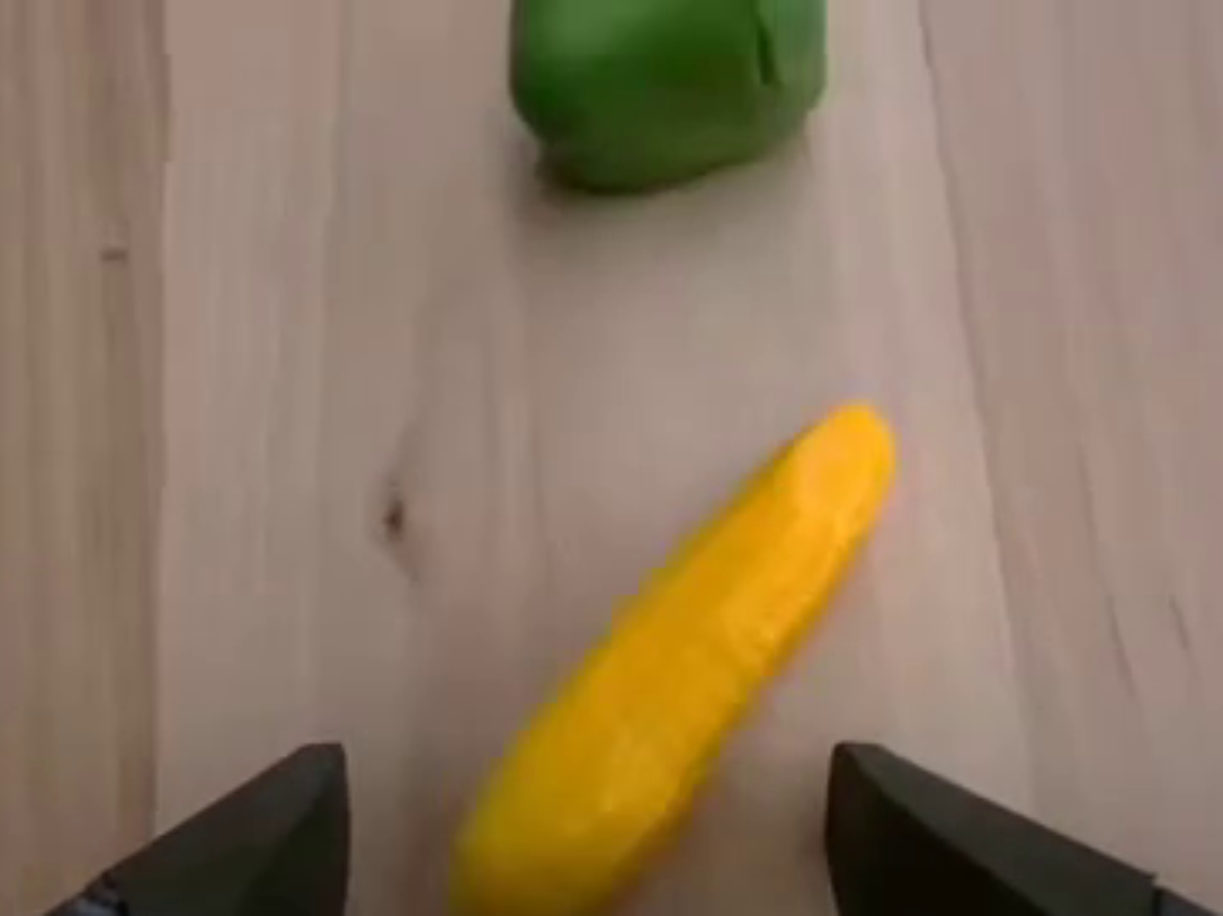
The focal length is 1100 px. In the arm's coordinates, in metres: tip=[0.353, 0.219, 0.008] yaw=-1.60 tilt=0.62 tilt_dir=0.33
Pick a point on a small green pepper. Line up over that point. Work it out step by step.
Small green pepper: at (663, 86)
Spot straight below the gripper: (608, 795)
Gap right in the image ≈ 0.008 m
Gap up in the image ≈ 0.076 m
Image right, in the arm's axes = (cos(yaw), sin(yaw)) = (cos(-1.60), sin(-1.60)) = (-0.029, -1.000)
Image up, in the arm's axes = (-sin(yaw), cos(yaw)) = (1.000, -0.029)
Move = gap right × image right + gap up × image up = 0.008 × (-0.029, -1.000) + 0.076 × (1.000, -0.029) = (0.076, -0.010) m
New position = tip + move = (0.353, 0.219) + (0.076, -0.010) = (0.429, 0.209) m
Distance to move = √(0.076² + (-0.010)²) = 0.077 m
Lined up before moving (within 0.02 m)? 0.077 ≥ 0.02, so no
